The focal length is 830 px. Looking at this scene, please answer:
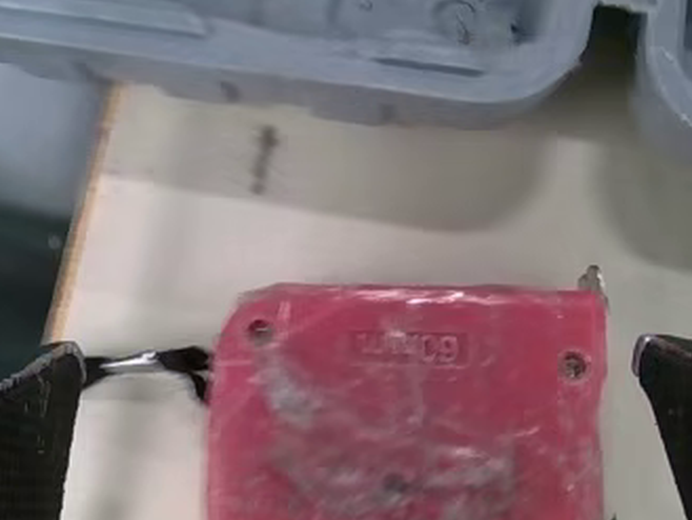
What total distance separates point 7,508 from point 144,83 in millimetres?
82

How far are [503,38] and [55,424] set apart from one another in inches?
3.36

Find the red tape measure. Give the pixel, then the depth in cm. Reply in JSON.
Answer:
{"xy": [404, 478], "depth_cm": 11.6}

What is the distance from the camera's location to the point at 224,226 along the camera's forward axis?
13.5cm

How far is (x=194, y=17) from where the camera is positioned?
0.12m

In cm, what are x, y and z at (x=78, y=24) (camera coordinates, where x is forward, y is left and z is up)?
(12.4, 4.0, 3.6)

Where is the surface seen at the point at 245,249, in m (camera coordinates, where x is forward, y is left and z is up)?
(0.134, 0.017, 0.002)

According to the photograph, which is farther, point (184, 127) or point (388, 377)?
point (184, 127)

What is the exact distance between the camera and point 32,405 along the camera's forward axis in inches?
3.25

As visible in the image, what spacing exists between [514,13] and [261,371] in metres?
0.07

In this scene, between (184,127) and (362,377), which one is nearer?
(362,377)

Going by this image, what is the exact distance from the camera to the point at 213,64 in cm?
12.3

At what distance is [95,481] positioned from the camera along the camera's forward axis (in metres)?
0.13

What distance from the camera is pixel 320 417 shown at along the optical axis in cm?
11.7

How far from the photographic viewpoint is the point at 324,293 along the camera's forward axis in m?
0.12

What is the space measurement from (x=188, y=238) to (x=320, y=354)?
0.108 ft

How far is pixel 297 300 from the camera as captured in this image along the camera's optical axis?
119mm
